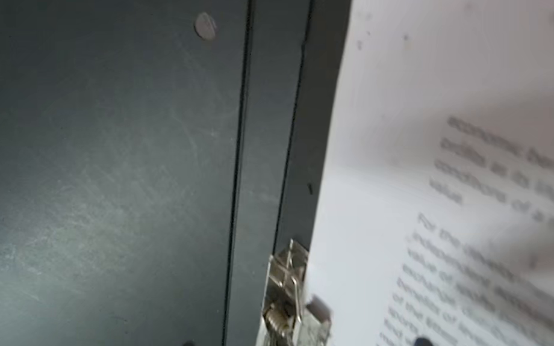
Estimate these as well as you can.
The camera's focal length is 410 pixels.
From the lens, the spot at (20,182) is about 175 mm away.
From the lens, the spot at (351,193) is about 122 mm away.
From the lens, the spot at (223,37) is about 114 mm away.
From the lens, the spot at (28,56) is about 140 mm away.
